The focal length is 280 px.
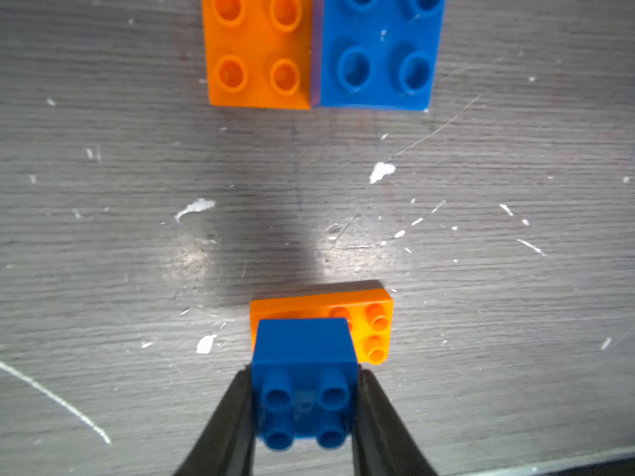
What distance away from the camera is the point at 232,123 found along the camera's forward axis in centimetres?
9.6

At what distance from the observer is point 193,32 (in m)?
0.084

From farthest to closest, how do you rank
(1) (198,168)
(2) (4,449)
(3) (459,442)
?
(3) (459,442)
(2) (4,449)
(1) (198,168)

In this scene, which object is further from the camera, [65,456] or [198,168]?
[65,456]

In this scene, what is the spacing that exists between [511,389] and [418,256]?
117mm

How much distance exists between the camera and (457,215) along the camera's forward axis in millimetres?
129

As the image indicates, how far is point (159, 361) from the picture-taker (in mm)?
122

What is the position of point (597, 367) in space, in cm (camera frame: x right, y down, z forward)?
(17.7, 7.7, 19.0)

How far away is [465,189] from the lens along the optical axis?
0.410 feet

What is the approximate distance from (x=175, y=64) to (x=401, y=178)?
9.2cm

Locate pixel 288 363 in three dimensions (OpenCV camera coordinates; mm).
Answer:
(-8, 33, 76)

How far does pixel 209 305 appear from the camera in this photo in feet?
0.386

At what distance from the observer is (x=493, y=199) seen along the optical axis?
0.130 m

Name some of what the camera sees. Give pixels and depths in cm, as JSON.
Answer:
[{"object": "counter", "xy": [68, 208], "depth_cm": 9.3}, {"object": "blue square brick", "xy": [303, 342], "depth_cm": 8.4}, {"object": "orange oblong brick", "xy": [377, 331], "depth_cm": 12.2}]

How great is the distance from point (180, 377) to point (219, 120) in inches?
4.34

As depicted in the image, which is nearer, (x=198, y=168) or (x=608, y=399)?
(x=198, y=168)

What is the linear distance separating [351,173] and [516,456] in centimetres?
23.0

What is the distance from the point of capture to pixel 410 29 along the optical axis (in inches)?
2.80
